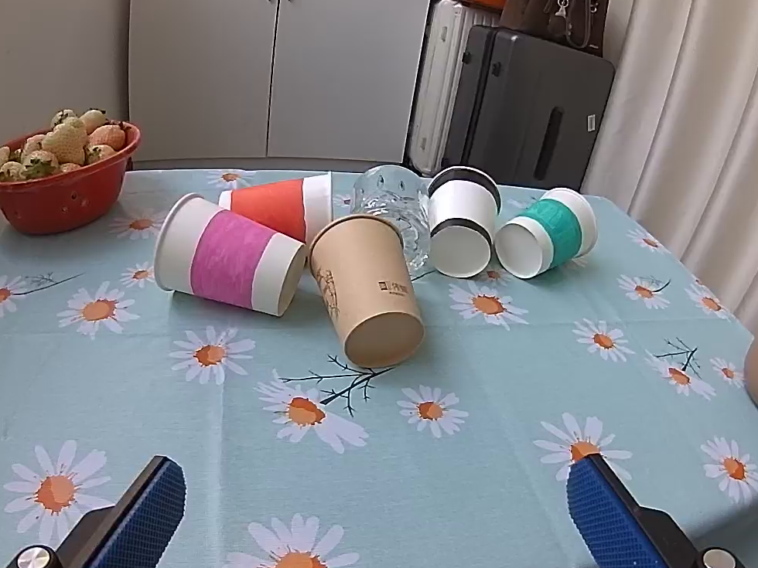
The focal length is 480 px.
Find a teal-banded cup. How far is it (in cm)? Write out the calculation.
Position in the image: (554, 228)
Edges: (532, 204), (559, 264)
Size in pixels = √((559 - 532)² + (264 - 204)²) = 66 px
True size ≈ 6.0 cm
Depth = focal length × true size / size in pixels = 480 × 6.0 / 66 = 43.6 cm
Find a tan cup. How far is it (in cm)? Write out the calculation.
Position in the image: (357, 263)
Edges: (346, 216), (384, 365)
Size in pixels = √((384 - 346)² + (365 - 216)²) = 154 px
True size ≈ 10.5 cm
Depth = focal length × true size / size in pixels = 480 × 10.5 / 154 = 32.7 cm
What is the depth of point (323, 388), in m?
0.291
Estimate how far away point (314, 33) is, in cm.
136.1
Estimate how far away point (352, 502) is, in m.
0.231
